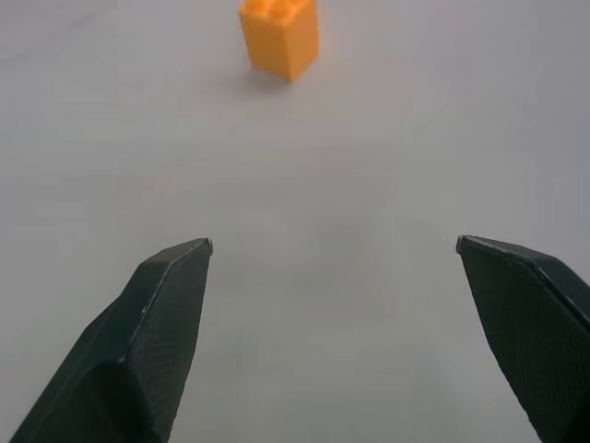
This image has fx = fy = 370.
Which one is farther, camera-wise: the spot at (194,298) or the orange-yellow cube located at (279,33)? The orange-yellow cube located at (279,33), by depth.
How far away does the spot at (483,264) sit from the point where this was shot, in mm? About 87 millimetres.
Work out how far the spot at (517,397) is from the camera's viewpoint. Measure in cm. The camera is 7.3 centimetres from the spot at (517,397).
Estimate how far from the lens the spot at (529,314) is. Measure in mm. 70 millimetres.
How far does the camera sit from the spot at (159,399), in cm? 6.3 centimetres from the camera.
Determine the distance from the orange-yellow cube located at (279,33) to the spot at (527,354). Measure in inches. I get 7.1 inches.
